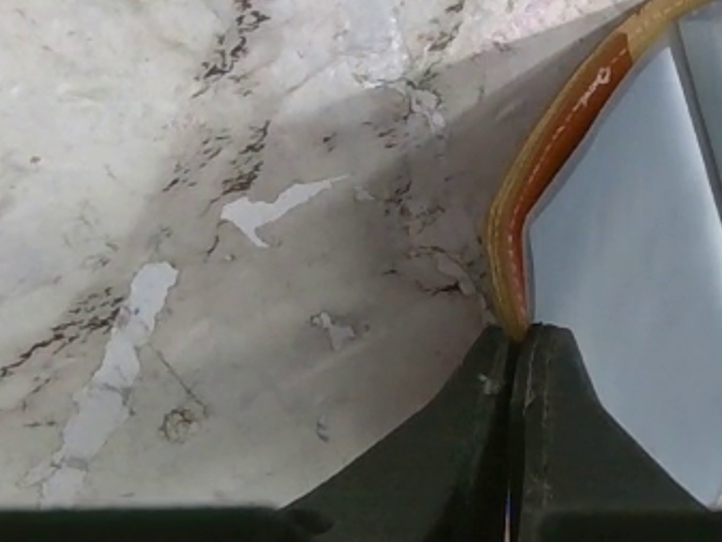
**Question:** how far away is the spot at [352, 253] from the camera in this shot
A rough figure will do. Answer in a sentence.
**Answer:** It's 0.17 m away.

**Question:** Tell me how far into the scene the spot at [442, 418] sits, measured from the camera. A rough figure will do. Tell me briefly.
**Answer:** About 0.10 m from the camera.

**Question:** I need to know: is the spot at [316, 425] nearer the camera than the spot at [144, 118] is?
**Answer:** No

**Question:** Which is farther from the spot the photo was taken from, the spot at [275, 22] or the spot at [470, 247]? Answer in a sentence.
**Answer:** The spot at [470, 247] is further away.

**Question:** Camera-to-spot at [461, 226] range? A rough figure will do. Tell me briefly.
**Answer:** 0.17 m.

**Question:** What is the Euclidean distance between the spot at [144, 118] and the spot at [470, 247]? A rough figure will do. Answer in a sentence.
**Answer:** I'd say 0.06 m.

